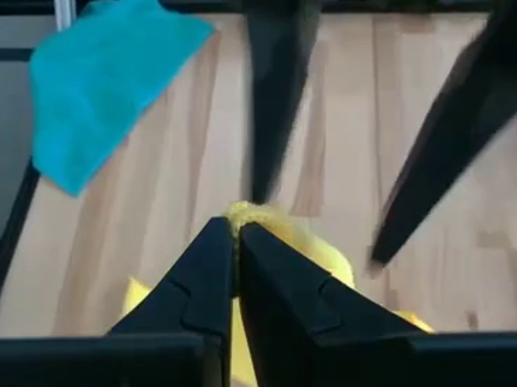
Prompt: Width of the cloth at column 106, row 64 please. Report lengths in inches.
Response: ~5.9 inches.

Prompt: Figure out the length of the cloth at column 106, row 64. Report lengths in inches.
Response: ~10.0 inches.

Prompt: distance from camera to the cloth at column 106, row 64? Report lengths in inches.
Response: ~23.1 inches.

